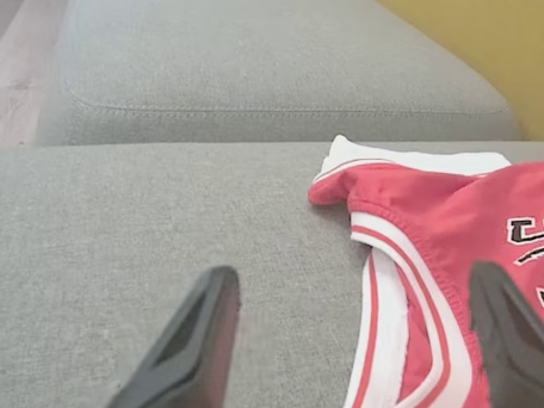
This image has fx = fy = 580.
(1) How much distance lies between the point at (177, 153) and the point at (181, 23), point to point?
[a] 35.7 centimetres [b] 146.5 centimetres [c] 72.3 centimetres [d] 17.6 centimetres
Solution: [a]
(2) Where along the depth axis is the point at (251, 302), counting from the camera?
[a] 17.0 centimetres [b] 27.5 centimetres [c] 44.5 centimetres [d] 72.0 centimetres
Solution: [b]
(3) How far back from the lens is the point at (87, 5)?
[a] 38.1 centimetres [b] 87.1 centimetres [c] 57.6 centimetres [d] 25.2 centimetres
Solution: [b]
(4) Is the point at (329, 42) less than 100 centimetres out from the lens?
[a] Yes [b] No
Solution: [a]
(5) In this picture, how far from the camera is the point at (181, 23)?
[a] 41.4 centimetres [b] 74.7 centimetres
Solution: [b]
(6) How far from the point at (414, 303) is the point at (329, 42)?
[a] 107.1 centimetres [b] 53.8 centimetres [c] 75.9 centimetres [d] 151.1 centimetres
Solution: [b]
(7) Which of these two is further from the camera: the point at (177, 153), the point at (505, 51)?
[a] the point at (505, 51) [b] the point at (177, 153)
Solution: [a]
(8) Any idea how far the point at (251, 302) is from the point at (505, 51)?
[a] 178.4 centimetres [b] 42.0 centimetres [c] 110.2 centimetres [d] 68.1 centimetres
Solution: [d]
